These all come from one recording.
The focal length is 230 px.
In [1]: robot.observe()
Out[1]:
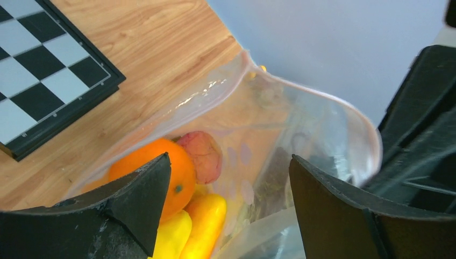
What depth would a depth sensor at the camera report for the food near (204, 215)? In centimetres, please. 27.0
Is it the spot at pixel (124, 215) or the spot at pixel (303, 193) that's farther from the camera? spot at pixel (303, 193)
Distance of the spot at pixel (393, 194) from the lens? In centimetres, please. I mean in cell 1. 11.4
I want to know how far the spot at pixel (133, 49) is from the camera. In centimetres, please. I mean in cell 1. 39.9
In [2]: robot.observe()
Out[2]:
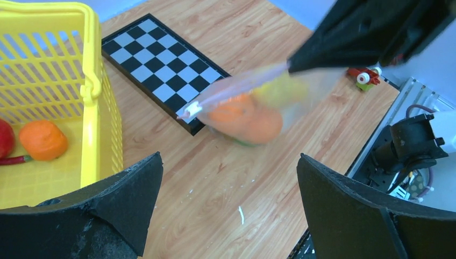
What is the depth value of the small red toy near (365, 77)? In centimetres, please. 59.0
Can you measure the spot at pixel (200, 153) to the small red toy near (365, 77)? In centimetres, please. 45.8
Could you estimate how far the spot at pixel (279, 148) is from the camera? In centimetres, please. 51.4
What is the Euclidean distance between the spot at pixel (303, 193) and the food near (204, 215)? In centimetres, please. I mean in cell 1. 17.8
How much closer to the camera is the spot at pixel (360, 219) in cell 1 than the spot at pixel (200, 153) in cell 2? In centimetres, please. 41.7
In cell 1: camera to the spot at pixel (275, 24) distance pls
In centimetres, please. 59.4
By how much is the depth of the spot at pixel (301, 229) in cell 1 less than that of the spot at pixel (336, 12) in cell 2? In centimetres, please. 6.2
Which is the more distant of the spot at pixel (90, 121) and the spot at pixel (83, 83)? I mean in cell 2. spot at pixel (83, 83)
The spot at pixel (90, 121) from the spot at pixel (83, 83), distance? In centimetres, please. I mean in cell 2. 20.2
